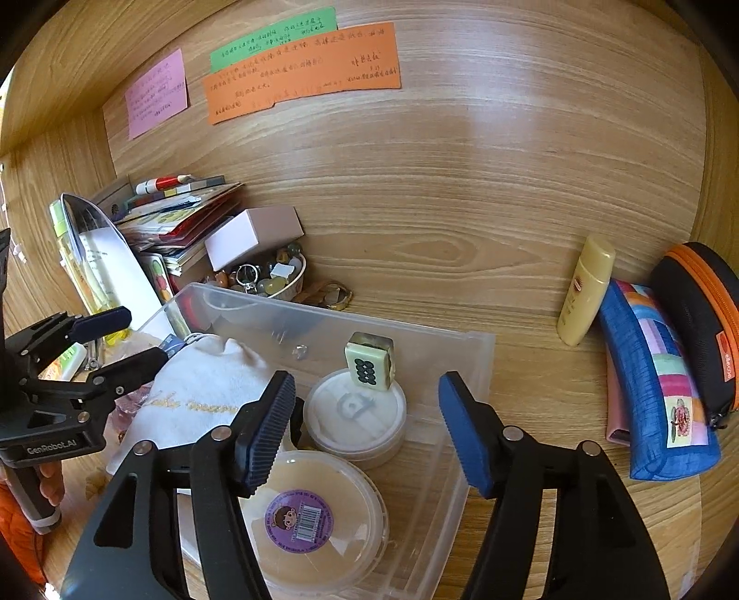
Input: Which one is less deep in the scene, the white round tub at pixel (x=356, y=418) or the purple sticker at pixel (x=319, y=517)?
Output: The purple sticker
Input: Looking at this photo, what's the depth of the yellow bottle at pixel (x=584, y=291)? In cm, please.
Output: 18.2 cm
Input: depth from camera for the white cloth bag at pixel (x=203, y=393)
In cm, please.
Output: 12.1 cm
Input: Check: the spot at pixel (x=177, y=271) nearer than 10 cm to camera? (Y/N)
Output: N
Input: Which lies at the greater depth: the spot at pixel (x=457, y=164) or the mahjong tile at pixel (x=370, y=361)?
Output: The spot at pixel (x=457, y=164)
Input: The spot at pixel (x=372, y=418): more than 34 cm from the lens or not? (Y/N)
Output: N
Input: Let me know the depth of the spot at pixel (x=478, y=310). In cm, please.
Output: 27.4 cm
